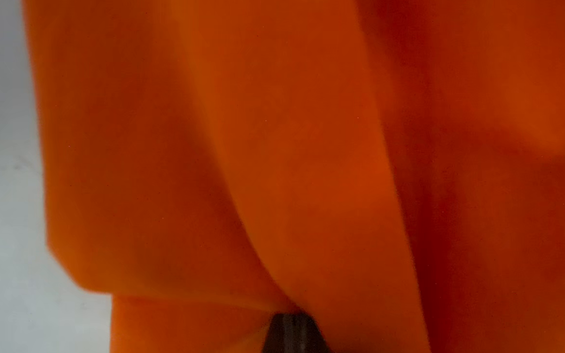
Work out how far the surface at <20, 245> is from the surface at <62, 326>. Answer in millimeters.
33mm.
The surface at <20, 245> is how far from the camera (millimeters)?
123mm.
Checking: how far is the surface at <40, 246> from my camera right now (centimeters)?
12.0cm.
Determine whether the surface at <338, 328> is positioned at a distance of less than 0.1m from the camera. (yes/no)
Yes.
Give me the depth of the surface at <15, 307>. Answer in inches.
5.4in.
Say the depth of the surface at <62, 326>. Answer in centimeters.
13.3cm.
